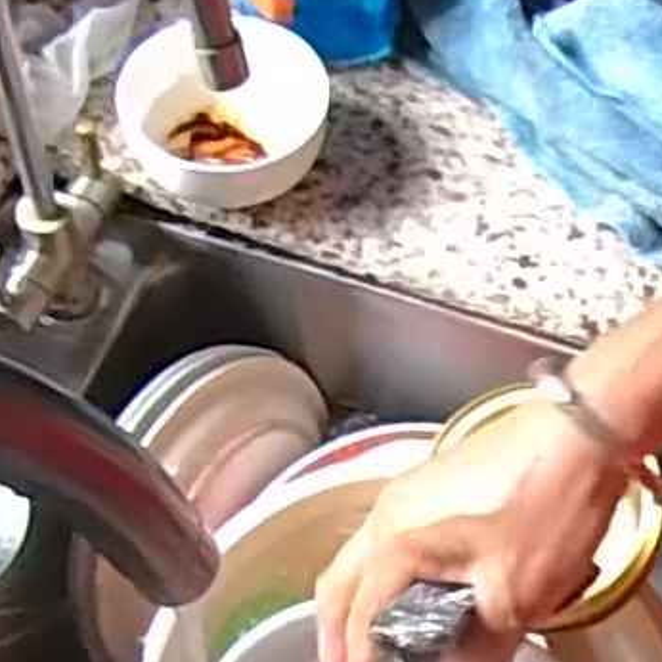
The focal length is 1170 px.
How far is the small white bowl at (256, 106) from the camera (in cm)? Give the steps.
Endpoints: (114, 108), (330, 108)
Physical size ≈ 11.2 cm
Size in the image = 330 − 114 = 216 px
Distance from the camera = focal length × physical size / size in the image = 1170 × 11.2 / 216 = 60.7 cm
